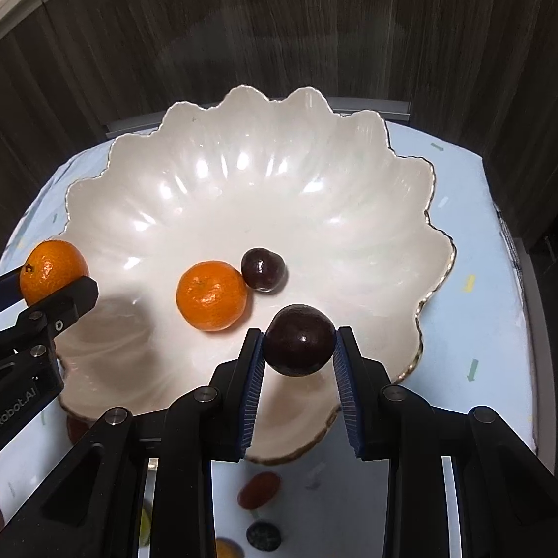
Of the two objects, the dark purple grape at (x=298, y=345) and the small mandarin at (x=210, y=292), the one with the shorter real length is the dark purple grape.
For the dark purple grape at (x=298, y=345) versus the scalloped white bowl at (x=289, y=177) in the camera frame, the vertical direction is down.
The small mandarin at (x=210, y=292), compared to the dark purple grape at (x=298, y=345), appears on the left side in the image.
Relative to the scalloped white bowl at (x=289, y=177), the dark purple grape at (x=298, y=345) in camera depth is closer.
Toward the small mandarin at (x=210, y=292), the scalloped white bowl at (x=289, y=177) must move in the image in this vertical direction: down.
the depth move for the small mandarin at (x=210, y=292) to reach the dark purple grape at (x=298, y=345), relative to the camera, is closer
